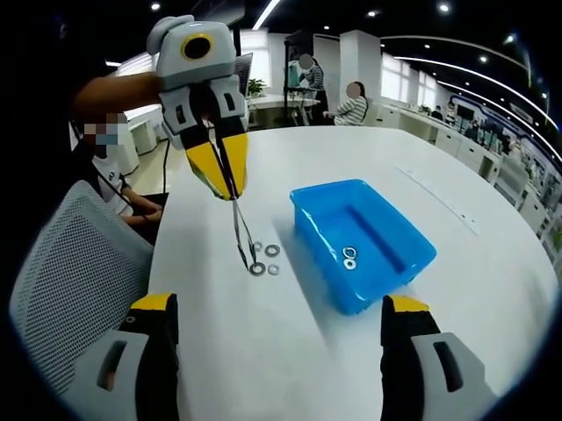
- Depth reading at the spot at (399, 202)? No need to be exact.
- about 12 in
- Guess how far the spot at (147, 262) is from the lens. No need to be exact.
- about 9 in
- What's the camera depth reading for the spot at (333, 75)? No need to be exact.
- about 134 in
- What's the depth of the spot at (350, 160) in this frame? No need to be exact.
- about 18 in
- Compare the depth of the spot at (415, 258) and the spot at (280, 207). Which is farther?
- the spot at (280, 207)
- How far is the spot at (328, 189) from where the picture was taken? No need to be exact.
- about 10 in
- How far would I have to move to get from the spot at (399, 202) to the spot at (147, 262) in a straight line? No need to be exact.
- about 18 in
